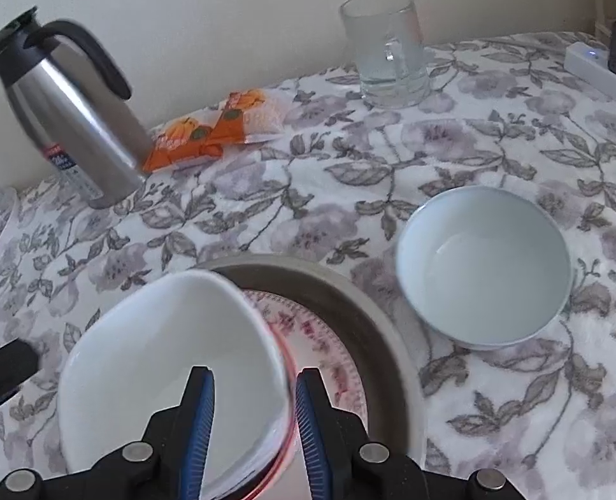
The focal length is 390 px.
Can you tell how far the spot at [342, 145] is from the camera? Give it in cm. Answer: 38.5 cm
Let me know whether the spot at [148, 213] is farther from the camera than 30 cm. True or false? Answer: true
how far away is the spot at [183, 302] from the camera in this shot
Give it in cm. Answer: 18.2 cm
